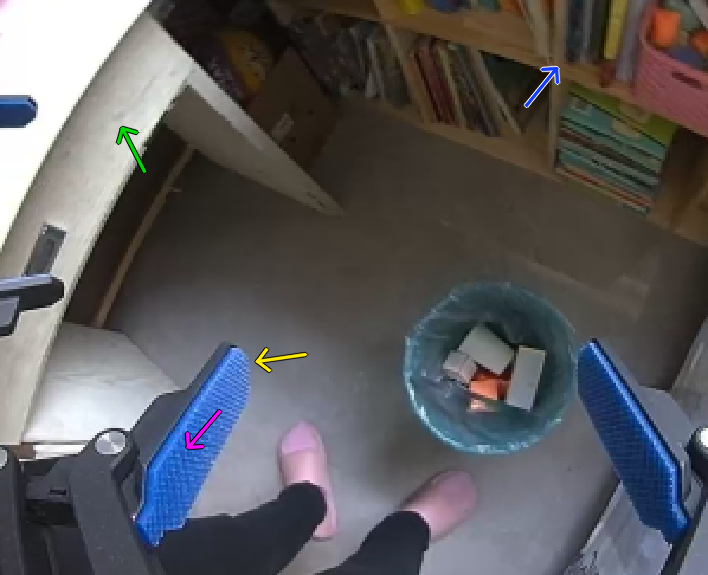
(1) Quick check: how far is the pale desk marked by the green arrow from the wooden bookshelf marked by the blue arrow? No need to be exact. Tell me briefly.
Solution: About 22 inches, straight-line.
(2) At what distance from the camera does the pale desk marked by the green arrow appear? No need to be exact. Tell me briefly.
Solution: 18 inches.
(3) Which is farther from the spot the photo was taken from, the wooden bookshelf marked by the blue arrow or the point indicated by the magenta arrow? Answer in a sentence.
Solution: My answer is the wooden bookshelf marked by the blue arrow.
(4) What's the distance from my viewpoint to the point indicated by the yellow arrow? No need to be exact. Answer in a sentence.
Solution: The depth is 40 inches.
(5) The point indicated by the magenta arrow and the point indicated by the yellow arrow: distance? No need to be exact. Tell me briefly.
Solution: ~38 inches
